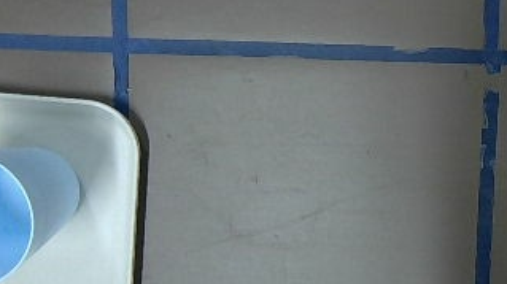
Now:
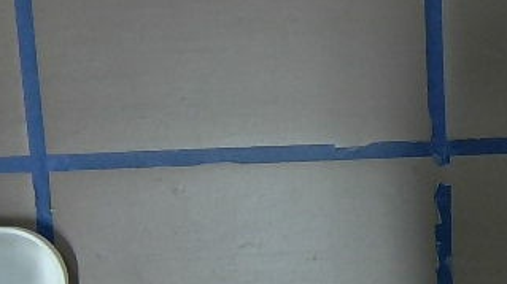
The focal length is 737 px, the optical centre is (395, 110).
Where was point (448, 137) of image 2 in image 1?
[501, 47]
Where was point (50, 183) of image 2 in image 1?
[129, 64]
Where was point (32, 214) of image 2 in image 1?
[110, 92]
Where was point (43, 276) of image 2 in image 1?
[117, 150]
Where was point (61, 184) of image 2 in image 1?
[139, 66]
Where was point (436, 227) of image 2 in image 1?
[483, 131]
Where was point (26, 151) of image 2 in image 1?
[109, 33]
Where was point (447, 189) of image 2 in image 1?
[495, 96]
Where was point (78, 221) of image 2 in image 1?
[153, 101]
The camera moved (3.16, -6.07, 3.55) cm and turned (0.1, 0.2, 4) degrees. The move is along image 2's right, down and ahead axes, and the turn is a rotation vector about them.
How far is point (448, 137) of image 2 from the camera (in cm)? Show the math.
Same point in image 1: (501, 47)
Lens distortion: small
With the camera's turn undone = (501, 47) rotated by (-0.1, -0.2, -4) degrees = (494, 41)
Parallax in y = 41 - 137 = -96 px
Pixels from centre = 41 - 110 = -69 px
Depth = (focal length * move down - pixels from centre * move ahead) / parallax = (737 * (-6.07) - (-69) * 3.55) / (-96) = (-4473.59 - (-244.95)) / (-96) = -4228.64 / (-96) = 44.0 cm
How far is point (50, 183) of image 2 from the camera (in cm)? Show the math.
Same point in image 1: (129, 64)
Lens distortion: small
With the camera's turn undone = (129, 64) rotated by (-0.1, -0.2, -4) degrees = (124, 84)
Parallax in y = 84 - 183 = -99 px
Pixels from centre = 84 - 110 = -26 px
Depth = (focal length * move down - pixels from centre * move ahead) / parallax = (737 * (-6.07) - (-26) * 3.55) / (-99) = (-4473.59 - (-92.3)) / (-99) = -4381.29 / (-99) = 44.3 cm
